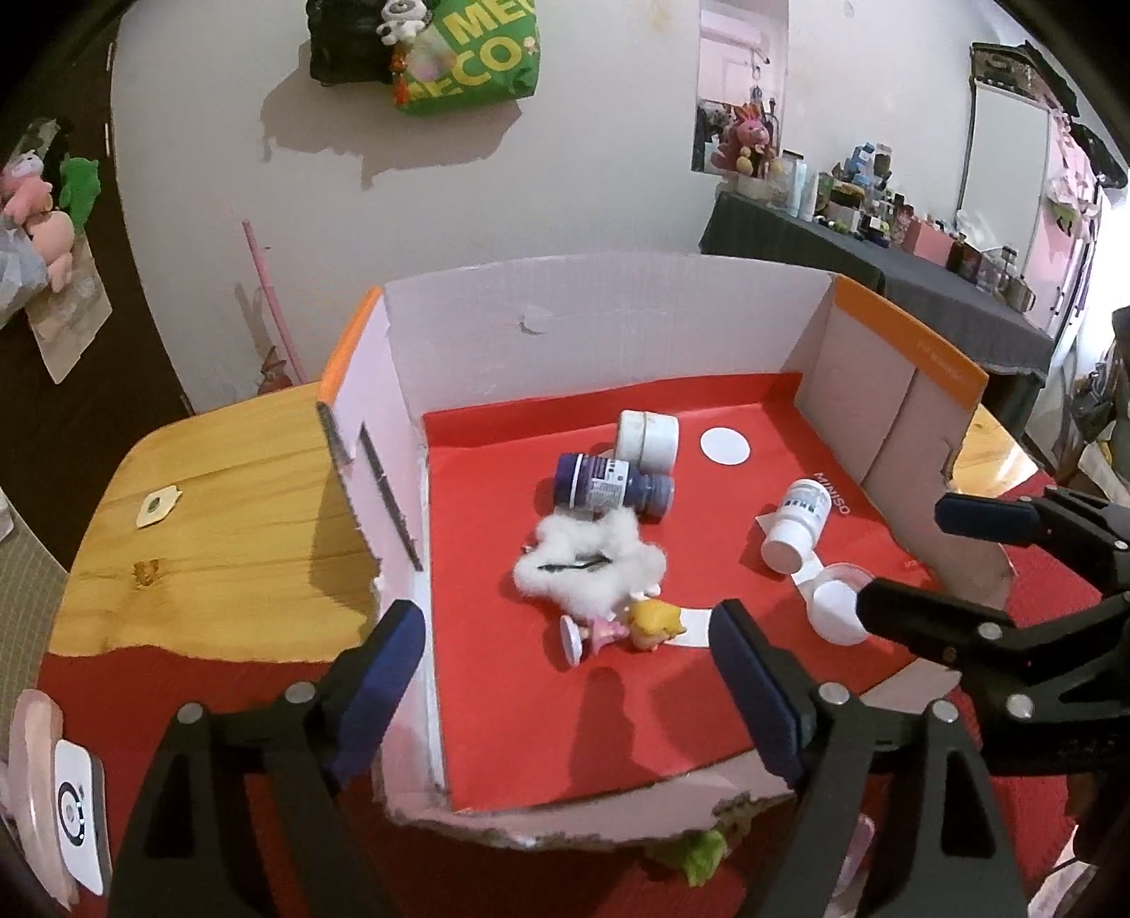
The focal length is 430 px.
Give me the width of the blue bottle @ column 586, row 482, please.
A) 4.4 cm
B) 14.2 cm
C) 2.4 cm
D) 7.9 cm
C)
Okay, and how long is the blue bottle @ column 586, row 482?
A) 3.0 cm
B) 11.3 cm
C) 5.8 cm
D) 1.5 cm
C)
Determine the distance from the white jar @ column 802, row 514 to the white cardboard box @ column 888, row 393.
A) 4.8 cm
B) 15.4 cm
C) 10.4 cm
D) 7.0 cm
C)
